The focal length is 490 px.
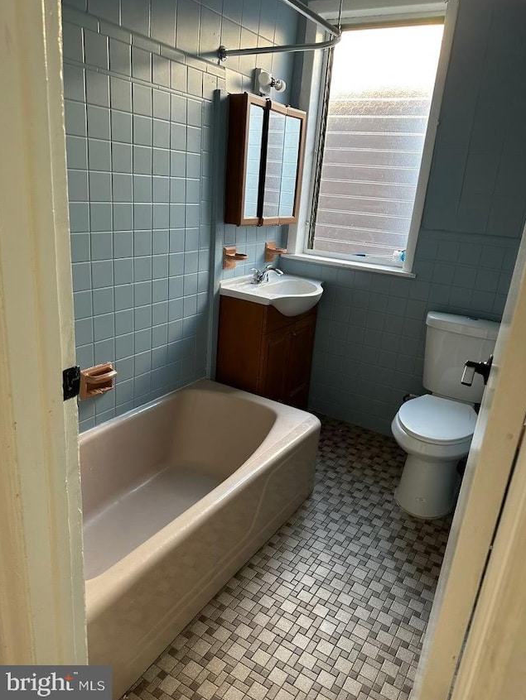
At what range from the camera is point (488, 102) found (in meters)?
2.39

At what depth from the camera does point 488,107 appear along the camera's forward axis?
94.5 inches

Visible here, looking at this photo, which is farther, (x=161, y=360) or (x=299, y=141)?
(x=299, y=141)

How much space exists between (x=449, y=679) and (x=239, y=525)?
1.14 metres

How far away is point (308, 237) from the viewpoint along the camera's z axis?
320 cm

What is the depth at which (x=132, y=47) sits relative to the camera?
181 cm

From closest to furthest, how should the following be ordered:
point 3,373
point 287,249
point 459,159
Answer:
point 3,373 < point 459,159 < point 287,249

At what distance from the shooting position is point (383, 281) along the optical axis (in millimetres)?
2862

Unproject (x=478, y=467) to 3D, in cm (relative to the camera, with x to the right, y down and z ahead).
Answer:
(31, 17, 71)

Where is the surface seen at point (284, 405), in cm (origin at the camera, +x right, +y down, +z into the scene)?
(11, 28, 244)

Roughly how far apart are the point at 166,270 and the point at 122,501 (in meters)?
1.07

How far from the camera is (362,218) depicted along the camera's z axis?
3.01m

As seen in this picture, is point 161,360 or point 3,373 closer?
point 3,373

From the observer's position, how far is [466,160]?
2.50m

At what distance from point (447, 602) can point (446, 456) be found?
152 cm

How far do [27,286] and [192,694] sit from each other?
1.35 metres

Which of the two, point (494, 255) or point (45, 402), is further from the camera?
point (494, 255)

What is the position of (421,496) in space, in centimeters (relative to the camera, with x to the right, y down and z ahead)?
(77, 71, 238)

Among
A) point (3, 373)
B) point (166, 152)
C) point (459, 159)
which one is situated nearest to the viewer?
point (3, 373)

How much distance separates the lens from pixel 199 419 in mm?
2522

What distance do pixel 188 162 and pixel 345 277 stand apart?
1.20 metres

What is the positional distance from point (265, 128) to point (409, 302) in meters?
1.24

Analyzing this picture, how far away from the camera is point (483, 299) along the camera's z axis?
102 inches
